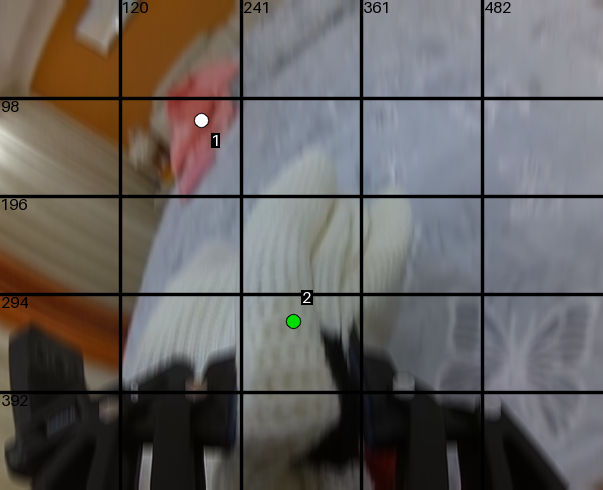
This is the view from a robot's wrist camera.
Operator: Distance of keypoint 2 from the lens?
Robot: Roughly 10.2 centimeters from the viewpoint.
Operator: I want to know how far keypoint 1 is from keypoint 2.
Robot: They're about 157.8 centimeters apart.
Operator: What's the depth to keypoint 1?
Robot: It's 141.7 centimeters away.
